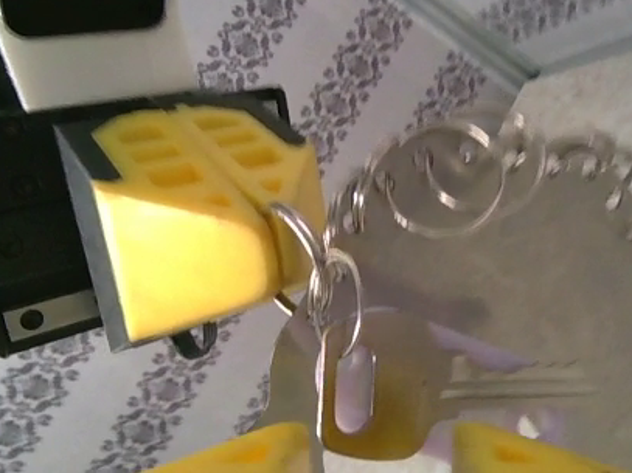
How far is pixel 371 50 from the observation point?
0.806m

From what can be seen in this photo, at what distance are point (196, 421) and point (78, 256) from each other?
657 millimetres

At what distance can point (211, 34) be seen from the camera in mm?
759

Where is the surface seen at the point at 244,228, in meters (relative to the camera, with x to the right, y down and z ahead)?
(-0.013, -0.002, 0.116)

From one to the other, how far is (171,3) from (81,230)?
2.79 inches

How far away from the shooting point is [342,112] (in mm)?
804

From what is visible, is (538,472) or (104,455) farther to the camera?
(104,455)

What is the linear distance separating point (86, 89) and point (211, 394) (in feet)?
2.177

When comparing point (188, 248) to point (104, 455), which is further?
point (104, 455)

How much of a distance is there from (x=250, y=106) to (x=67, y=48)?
0.051 meters

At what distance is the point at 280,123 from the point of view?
160mm

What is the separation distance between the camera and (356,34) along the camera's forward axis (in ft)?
2.624

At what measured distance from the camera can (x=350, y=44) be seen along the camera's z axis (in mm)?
799

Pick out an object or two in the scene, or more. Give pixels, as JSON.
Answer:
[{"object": "single key", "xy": [401, 390]}]

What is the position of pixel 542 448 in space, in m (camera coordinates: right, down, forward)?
(0.030, 0.028, 0.078)

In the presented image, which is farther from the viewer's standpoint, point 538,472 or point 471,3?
point 471,3

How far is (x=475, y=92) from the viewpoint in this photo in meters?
0.843

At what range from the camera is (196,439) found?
0.790 m
